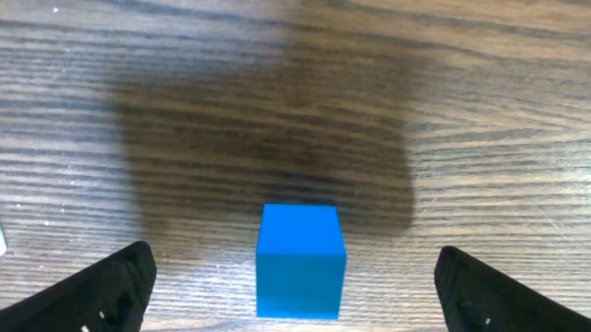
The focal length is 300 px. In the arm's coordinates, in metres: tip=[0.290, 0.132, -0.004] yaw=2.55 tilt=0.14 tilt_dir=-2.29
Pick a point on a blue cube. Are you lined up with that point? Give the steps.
Blue cube: pixel (300, 263)
Where the gripper would land: (294, 261)
Error right in the picture ≈ 0.002 m
Error up in the picture ≈ 0.010 m
Picture right, in the arm's axes = (cos(yaw), sin(yaw)) = (cos(2.55), sin(2.55)) = (-0.830, 0.558)
Picture up, in the arm's axes = (-sin(yaw), cos(yaw)) = (-0.558, -0.830)
Move = error right · picture right + error up · picture up = 0.002 · (-0.830, 0.558) + 0.010 · (-0.558, -0.830) = (-0.007, -0.007) m
New position = tip + move = (0.290, 0.132) + (-0.007, -0.007) = (0.283, 0.125) m
Length of the move = √((-0.007)² + (-0.007)²) = 0.010 m
Lined up (within 0.02 m)? 0.010 < 0.02, so yes
